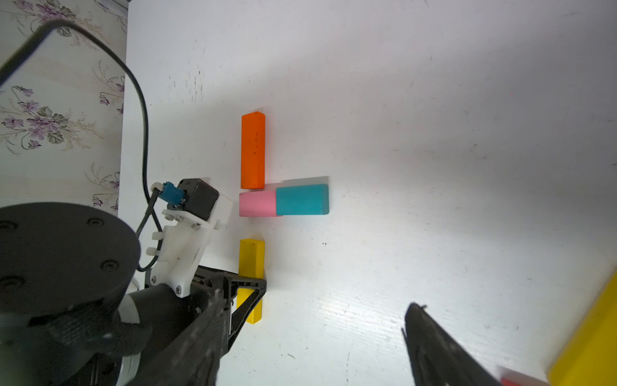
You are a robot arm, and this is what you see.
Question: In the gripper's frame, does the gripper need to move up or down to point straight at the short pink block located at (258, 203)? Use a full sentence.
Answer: To aim directly at the short pink block located at (258, 203), the end effector must shift, in its own frame, down.

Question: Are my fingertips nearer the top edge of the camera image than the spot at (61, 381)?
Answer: Yes.

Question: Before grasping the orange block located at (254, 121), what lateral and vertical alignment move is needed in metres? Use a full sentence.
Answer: The alignment correction needed for the orange block located at (254, 121) in the gripper's frame is 0.072 m left and 0.042 m up.

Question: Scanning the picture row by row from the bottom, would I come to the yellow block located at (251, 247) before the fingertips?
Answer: No.

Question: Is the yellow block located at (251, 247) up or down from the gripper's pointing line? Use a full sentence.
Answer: To aim directly at the yellow block located at (251, 247), the end effector must shift, in its own frame, down.

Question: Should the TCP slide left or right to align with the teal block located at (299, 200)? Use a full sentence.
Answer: For alignment with the teal block located at (299, 200), the direction of travel is left.

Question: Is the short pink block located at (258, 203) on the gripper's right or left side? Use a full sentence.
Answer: Relative to the gripper, the short pink block located at (258, 203) is on the left.

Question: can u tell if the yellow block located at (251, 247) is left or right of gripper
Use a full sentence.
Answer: The lateral correction needed for the yellow block located at (251, 247) is to the left.

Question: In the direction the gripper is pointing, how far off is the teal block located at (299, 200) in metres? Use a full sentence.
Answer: The gripper's remaining advance to be level with the teal block located at (299, 200) is 0.136 m.

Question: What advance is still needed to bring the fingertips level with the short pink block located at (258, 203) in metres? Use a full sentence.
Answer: The short pink block located at (258, 203) lies ahead of the gripper tips, along the gripper axis, by 0.158 m.

